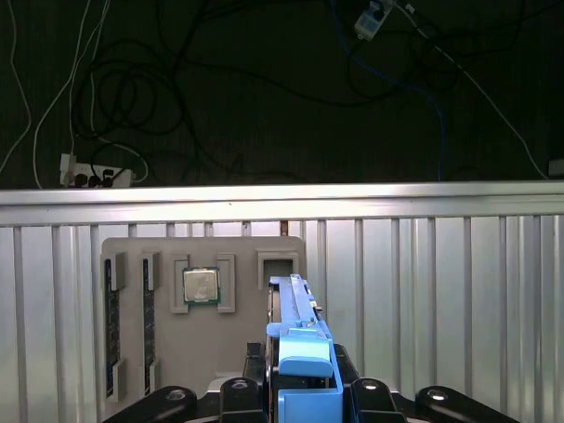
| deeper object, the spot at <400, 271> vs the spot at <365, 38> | The spot at <365, 38> |
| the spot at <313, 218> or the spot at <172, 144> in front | The spot at <313, 218> |
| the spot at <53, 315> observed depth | 38 cm |
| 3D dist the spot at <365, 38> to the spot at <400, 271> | 107 cm |
